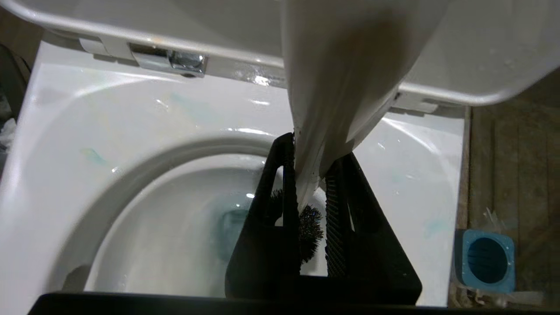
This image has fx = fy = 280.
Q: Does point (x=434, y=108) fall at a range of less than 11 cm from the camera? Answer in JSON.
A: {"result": false}
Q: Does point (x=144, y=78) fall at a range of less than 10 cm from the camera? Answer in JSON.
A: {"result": false}
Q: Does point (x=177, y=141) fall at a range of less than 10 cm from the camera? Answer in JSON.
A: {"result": false}
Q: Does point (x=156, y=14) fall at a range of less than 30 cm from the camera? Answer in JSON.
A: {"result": true}
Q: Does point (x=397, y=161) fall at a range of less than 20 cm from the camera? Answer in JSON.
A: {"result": false}
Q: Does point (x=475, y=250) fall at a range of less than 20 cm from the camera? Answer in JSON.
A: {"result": false}
